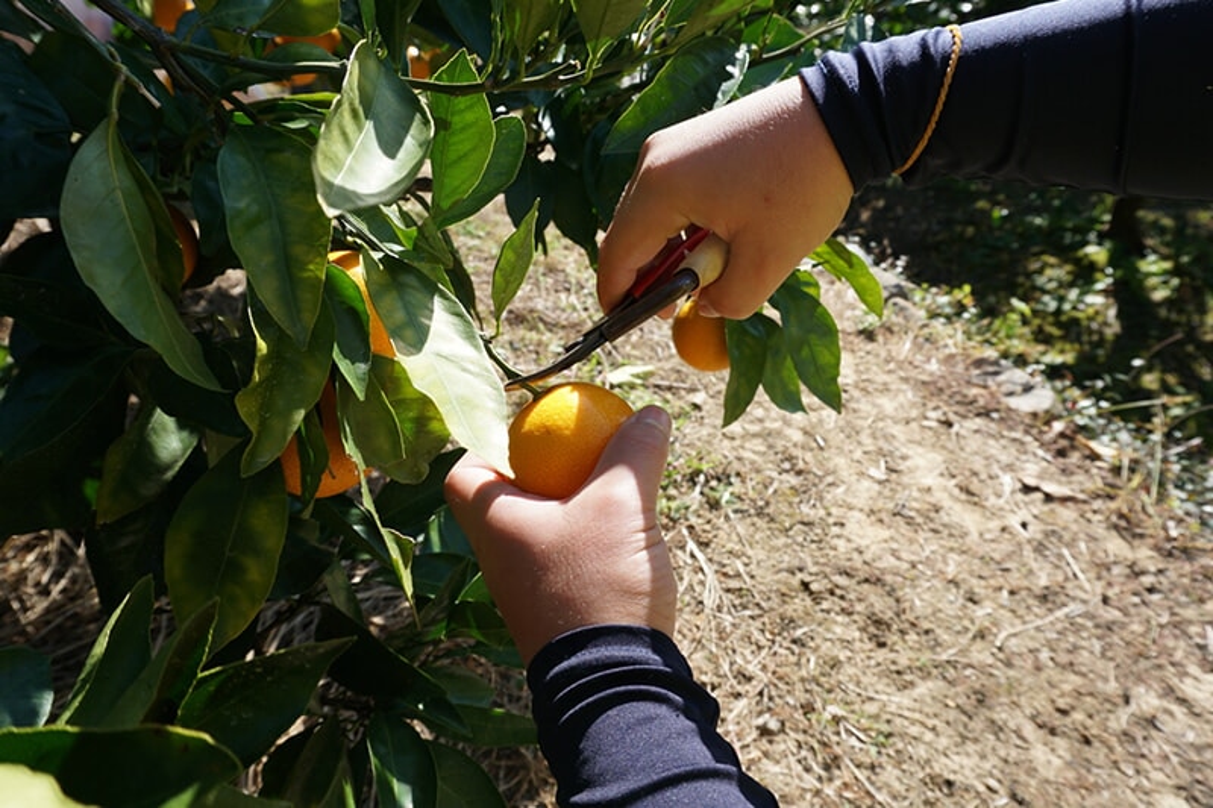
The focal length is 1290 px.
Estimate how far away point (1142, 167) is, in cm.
70.7
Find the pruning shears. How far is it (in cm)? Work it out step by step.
Position in the image: (645, 296)
Endpoints: (507, 388), (719, 238)
Size in pixels = √((719 − 507)² + (388 − 238)²) = 260 px
Real size ≈ 13.6 cm
Depth = focal length × real size ÷ size in pixels = 1290 × 13.6 ÷ 260 = 67.5 cm
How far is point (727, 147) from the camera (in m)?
0.664
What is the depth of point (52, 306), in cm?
60.6
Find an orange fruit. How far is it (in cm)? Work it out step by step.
Position in the image: (563, 437)
Endpoints: (517, 485), (608, 390)
Size in pixels = √((608 − 517)² + (485 − 390)²) = 132 px
Real size ≈ 6.7 cm
Depth = focal length × real size ÷ size in pixels = 1290 × 6.7 ÷ 132 = 65.5 cm
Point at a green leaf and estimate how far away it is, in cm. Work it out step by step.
Position in the image: (128, 247)
Endpoints: (85, 141), (197, 384)
Size in pixels = √((197 − 85)² + (384 − 141)²) = 268 px
Real size ≈ 10.2 cm
Depth = focal length × real size ÷ size in pixels = 1290 × 10.2 ÷ 268 = 49.1 cm
